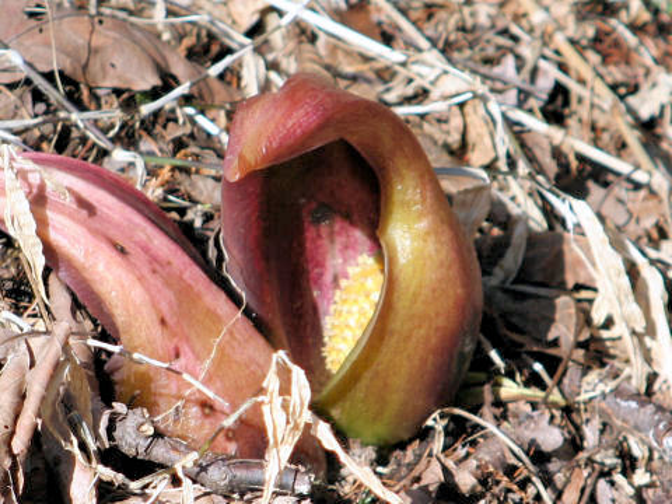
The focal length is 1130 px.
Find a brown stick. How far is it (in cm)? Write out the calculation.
Pixel: (206, 465)
Edge pixels: (114, 431), (310, 492)
Apparent span = sqrt((310 - 114)^2 + (492 - 431)^2) = 205 px
Physical span ≈ 5.5 cm
Depth = focal length * physical span / apparent span = 1130 * 5.5 / 205 = 30.3 cm
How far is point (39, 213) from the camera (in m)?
0.296
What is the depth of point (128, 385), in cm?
31.2
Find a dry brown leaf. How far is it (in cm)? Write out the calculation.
Pixel: (613, 290)
Edge pixels: (580, 200), (644, 384)
Apparent span = sqrt((644 - 580)^2 + (384 - 200)^2) = 195 px
Physical span ≈ 6.4 cm
Depth = focal length * physical span / apparent span = 1130 * 6.4 / 195 = 37.1 cm
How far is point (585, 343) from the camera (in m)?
0.407
